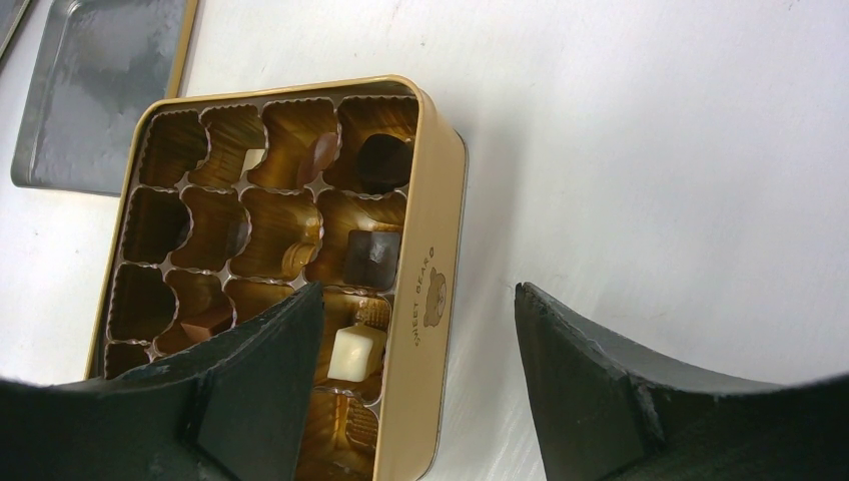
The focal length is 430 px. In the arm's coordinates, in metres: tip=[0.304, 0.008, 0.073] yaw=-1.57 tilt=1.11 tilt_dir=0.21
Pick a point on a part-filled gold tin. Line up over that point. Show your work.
Part-filled gold tin: pixel (442, 200)
Going straight down, the gripper lands at: (474, 300)
Gap right in the picture ~ -0.006 m
Gap up in the picture ~ 0.044 m
Picture right, in the arm's axes = (cos(yaw), sin(yaw)) = (cos(-1.57), sin(-1.57)) = (0.001, -1.000)
Picture up, in the arm's axes = (-sin(yaw), cos(yaw)) = (1.000, 0.001)
Move = gap right * picture right + gap up * picture up = -0.006 * (0.001, -1.000) + 0.044 * (1.000, 0.001) = (0.044, 0.006) m
Target = tip + move = (0.304, 0.008) + (0.044, 0.006) = (0.348, 0.014) m
Distance to move = sqrt(0.044**2 + 0.006**2) = 0.044 m
Lined up before the move (within 0.02 m)? 0.044 >= 0.02, so no
